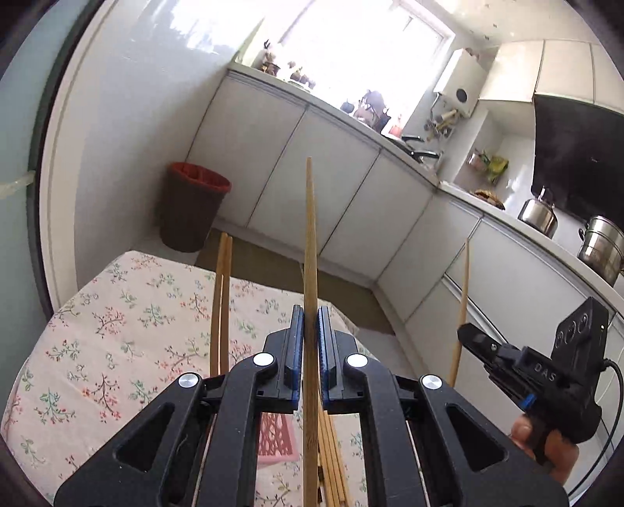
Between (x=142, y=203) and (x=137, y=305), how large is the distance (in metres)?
0.556

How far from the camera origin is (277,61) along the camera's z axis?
1.183 metres

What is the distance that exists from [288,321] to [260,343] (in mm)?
82

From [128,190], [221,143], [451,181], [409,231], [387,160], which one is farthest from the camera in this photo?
[451,181]

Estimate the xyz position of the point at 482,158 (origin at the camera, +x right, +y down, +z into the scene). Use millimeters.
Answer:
(1168, -665, 1243)

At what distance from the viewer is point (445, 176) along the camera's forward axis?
58.10 inches

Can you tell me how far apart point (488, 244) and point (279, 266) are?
0.947 meters

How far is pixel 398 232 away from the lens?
1.257 meters

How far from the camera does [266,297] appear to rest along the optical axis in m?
0.455

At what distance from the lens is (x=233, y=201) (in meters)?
1.062

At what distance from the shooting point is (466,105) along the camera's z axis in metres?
1.277

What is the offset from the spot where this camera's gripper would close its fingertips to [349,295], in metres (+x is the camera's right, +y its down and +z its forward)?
(0.200, 0.174, 1.125)

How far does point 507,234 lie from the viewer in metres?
0.695

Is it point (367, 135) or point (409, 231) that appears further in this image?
point (409, 231)

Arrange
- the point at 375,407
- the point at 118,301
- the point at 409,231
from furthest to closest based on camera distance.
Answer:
the point at 409,231 > the point at 118,301 > the point at 375,407

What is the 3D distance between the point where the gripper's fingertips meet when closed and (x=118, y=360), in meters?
0.263

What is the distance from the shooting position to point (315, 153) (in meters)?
1.005

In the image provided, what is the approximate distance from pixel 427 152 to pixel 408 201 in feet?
0.934

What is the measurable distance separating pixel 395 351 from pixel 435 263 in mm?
449

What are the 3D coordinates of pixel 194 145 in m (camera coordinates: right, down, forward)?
(-0.527, -0.492, 0.904)

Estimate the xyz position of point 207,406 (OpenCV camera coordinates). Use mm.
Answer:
(-33, 48, 60)

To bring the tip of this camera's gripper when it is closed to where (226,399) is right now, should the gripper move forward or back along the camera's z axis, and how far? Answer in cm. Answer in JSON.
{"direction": "back", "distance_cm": 7.4}

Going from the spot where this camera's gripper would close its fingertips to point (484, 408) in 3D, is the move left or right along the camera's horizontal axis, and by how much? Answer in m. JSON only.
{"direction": "right", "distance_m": 0.582}

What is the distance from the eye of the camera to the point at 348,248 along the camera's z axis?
1.267 m

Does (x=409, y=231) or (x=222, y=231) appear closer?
(x=222, y=231)

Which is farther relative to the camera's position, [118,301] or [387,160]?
[387,160]

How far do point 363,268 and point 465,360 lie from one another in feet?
2.541
